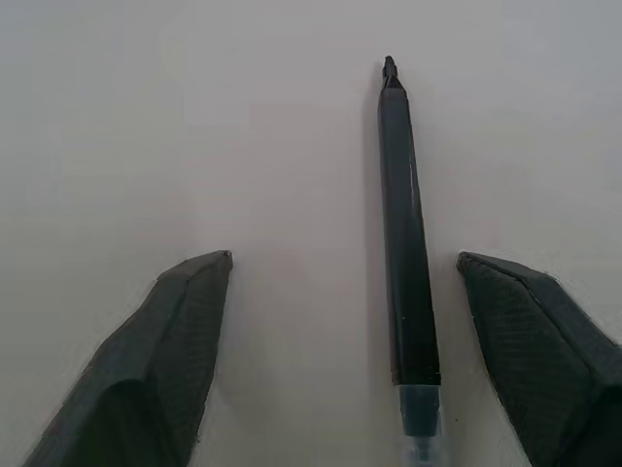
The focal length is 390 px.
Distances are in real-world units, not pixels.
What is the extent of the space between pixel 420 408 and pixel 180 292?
0.187 feet

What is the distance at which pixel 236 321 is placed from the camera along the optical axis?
9.6 cm

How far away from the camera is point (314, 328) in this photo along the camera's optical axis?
96mm

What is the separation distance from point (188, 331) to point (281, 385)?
0.102 feet

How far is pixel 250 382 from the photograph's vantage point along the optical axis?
9.1 centimetres

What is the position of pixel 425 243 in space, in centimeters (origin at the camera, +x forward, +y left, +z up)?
(9.7, -2.9, -0.2)

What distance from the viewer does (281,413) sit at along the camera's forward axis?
3.50 inches

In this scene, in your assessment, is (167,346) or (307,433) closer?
(167,346)

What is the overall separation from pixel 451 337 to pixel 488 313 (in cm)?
1.6

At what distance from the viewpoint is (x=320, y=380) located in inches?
3.61

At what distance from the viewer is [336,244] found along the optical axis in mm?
103

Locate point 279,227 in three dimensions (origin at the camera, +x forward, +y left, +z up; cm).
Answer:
(10.4, 0.9, 0.2)

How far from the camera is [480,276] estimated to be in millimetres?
87

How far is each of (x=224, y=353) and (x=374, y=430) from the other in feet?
0.130

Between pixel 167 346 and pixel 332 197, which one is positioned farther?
pixel 332 197

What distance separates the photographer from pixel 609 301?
0.320ft

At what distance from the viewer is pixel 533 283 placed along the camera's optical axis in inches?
2.87

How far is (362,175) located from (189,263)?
5.3 centimetres

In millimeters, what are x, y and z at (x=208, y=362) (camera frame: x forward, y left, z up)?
(82, 22, -27)

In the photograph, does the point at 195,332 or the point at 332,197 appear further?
the point at 332,197
